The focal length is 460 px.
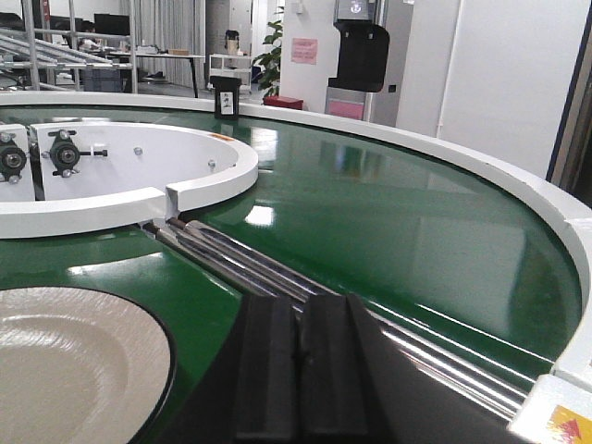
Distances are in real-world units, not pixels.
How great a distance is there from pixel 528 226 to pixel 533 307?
27.5 cm

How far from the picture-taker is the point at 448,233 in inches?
26.99

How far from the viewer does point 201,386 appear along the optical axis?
83mm

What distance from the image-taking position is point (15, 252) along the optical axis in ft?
1.728

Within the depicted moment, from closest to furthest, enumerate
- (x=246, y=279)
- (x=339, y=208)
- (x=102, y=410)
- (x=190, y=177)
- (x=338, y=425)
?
(x=338, y=425) < (x=102, y=410) < (x=246, y=279) < (x=339, y=208) < (x=190, y=177)

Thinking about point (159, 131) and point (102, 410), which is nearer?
point (102, 410)

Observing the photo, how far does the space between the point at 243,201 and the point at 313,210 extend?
0.390 feet

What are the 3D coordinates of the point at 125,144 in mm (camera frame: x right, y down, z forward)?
(-398, -150, 1067)

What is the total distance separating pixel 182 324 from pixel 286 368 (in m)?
0.361

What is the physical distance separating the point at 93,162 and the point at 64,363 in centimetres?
81.5

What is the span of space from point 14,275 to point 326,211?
0.437 m

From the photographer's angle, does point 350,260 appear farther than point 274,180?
No

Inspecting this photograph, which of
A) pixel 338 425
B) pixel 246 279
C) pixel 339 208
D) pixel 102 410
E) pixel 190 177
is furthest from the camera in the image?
pixel 190 177

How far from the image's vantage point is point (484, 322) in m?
0.467

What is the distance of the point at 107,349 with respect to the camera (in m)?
0.333

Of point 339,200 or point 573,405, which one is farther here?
point 339,200

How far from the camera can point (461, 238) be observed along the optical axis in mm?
673

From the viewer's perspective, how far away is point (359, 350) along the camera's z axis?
0.090 meters

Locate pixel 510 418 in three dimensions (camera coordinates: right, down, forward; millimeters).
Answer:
(163, 160, 352)

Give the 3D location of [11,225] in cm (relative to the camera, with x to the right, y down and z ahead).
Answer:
(-33.9, 1.9, 54.8)

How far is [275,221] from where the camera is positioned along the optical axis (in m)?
0.687

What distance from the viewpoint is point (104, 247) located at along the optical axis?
1.829 ft

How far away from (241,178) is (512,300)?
45.2cm
